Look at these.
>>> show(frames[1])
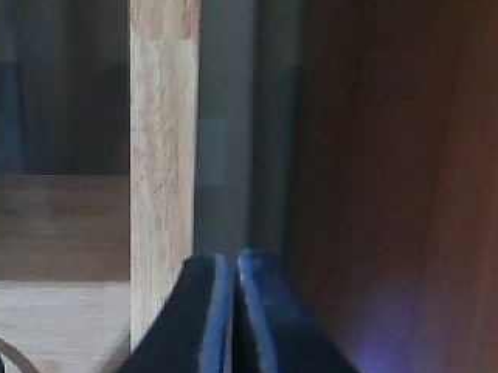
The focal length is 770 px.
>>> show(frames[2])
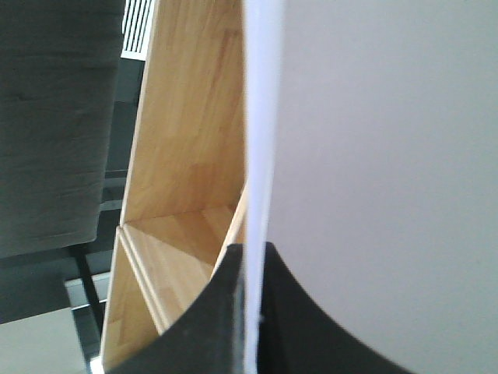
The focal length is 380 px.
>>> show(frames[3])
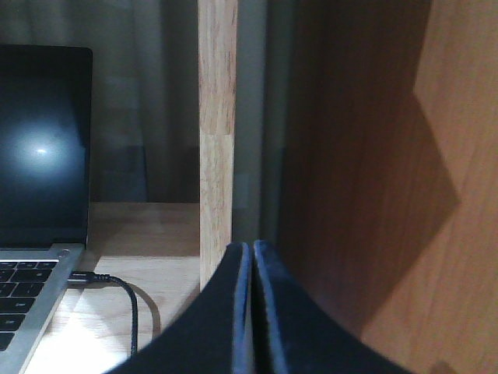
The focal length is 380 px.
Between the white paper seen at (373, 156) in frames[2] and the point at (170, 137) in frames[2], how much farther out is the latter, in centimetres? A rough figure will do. Looks like 36 cm.
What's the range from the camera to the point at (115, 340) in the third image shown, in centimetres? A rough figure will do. It's roughly 32 cm from the lens.
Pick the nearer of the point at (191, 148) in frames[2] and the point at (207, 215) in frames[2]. The point at (191, 148) in frames[2] is in front.
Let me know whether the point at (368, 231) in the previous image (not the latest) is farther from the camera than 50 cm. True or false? False
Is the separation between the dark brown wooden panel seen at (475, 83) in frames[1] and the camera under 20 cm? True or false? False
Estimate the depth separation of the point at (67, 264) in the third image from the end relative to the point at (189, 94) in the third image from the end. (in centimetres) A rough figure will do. Looks like 23 cm.
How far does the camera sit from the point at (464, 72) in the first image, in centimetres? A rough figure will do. It's 40 cm away.
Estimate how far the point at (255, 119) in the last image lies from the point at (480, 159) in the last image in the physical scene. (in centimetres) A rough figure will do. About 43 cm.
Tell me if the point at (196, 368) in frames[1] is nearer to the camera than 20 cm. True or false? True
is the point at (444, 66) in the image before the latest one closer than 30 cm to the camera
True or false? True
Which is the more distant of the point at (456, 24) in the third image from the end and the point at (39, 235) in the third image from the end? The point at (39, 235) in the third image from the end is deeper.
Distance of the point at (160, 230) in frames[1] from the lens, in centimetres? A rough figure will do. Depth: 24 cm.
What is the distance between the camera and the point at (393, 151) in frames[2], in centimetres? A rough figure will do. The point at (393, 151) in frames[2] sits about 24 cm away.
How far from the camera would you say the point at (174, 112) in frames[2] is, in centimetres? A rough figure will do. 58 cm.
